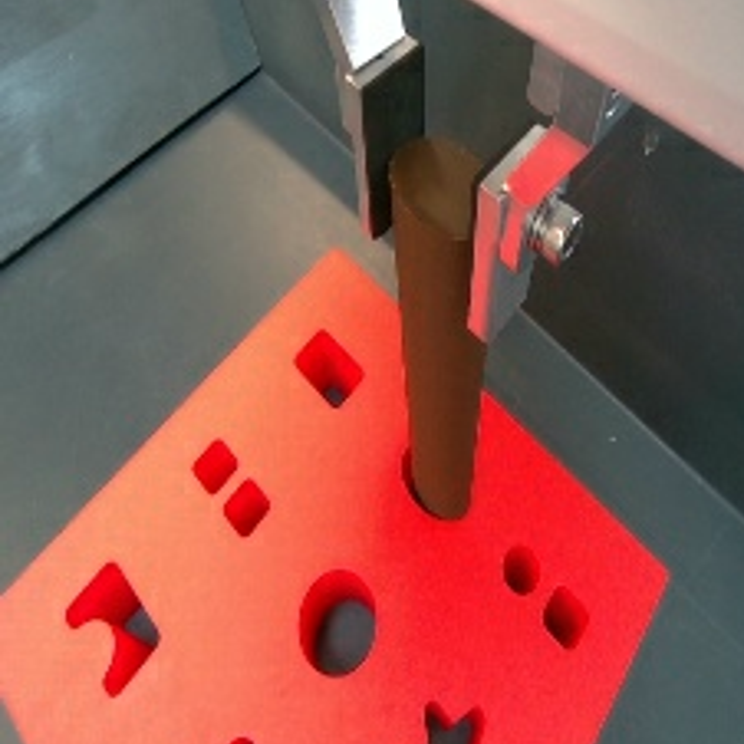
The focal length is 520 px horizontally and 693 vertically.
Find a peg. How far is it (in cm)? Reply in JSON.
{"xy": [439, 337], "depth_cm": 16.0}
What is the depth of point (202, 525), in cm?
24.8
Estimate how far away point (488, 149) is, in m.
0.313
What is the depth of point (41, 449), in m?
0.315
